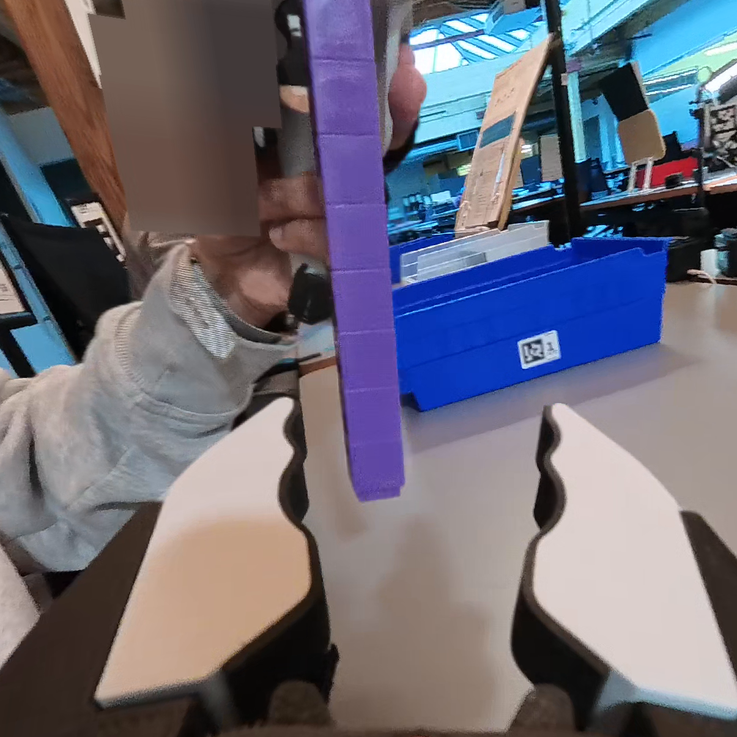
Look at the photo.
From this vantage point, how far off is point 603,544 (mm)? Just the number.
76
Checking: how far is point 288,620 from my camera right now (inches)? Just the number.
2.6
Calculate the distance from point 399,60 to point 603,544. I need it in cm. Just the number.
18.6
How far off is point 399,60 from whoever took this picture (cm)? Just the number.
19.6
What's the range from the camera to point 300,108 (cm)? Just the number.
24.1
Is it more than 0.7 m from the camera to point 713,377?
No.
